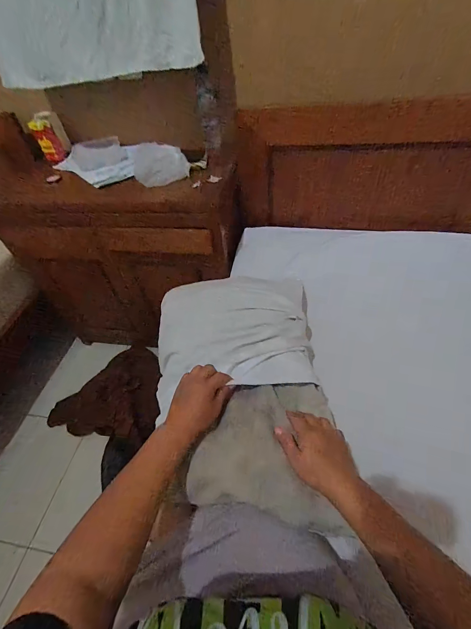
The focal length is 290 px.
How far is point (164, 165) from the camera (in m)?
0.856
